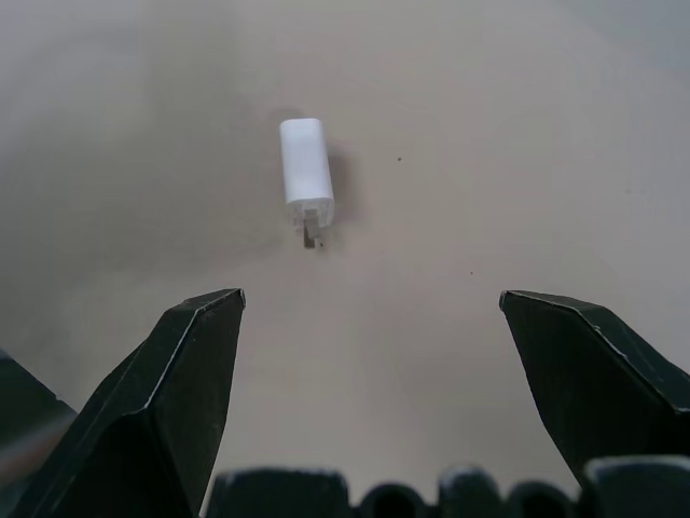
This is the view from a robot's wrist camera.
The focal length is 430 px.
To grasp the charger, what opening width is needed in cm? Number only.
2.3
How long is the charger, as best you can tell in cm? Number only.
6.8
